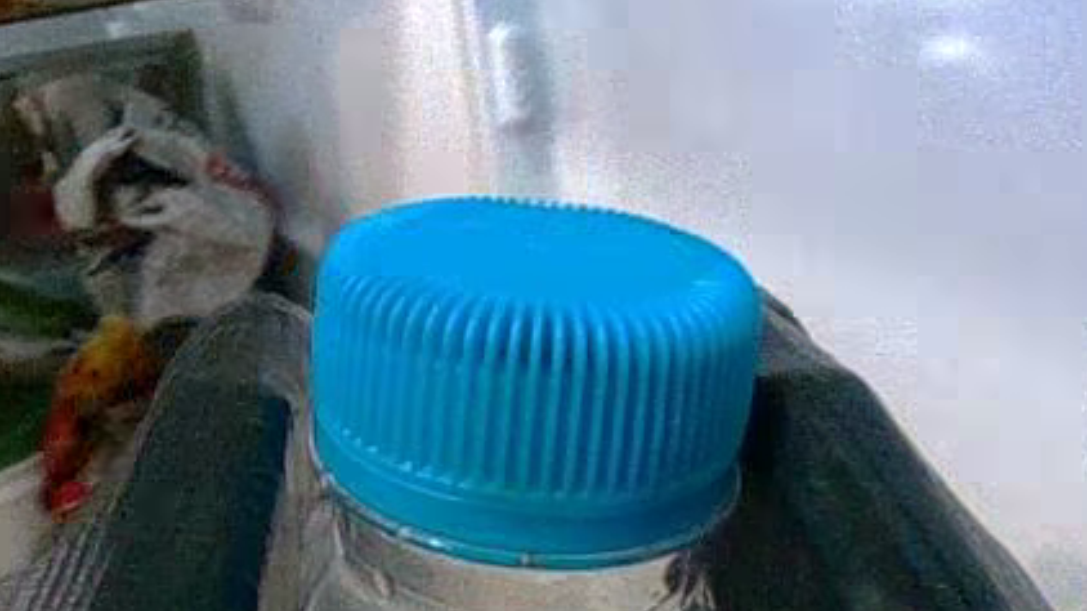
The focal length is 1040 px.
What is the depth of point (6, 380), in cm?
53.7
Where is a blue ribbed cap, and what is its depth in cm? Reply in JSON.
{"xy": [534, 372], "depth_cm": 6.0}
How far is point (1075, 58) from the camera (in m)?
0.179
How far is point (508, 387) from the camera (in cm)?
6.1
